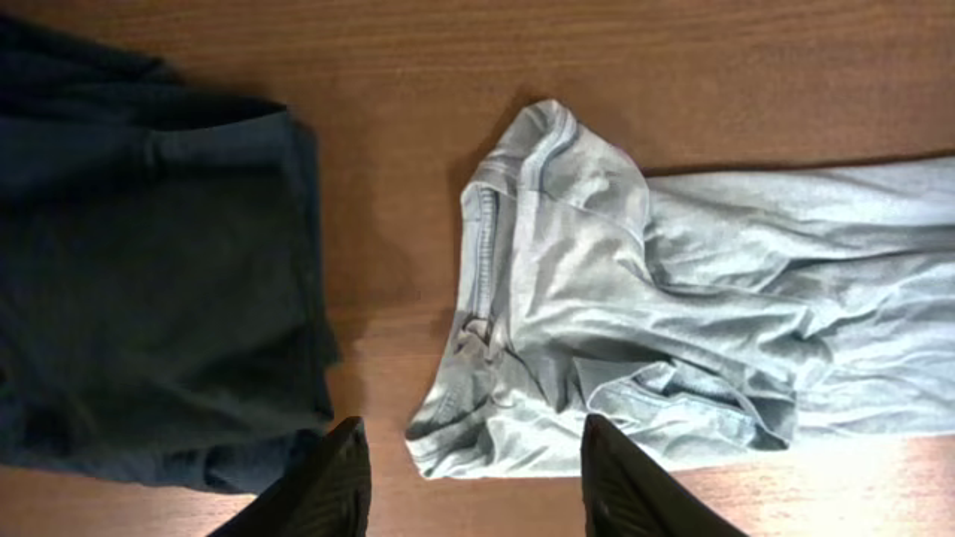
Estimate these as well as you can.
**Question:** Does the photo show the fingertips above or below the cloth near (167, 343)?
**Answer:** The fingertips appear below the cloth near (167, 343) in the photo.

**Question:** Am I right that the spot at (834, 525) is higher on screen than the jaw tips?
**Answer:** No.

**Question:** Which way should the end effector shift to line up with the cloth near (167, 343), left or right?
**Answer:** Left, I think.

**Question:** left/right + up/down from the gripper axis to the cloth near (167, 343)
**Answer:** You'd move 161 millimetres left and 72 millimetres down.

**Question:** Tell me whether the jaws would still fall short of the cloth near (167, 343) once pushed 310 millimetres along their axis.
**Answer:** No.

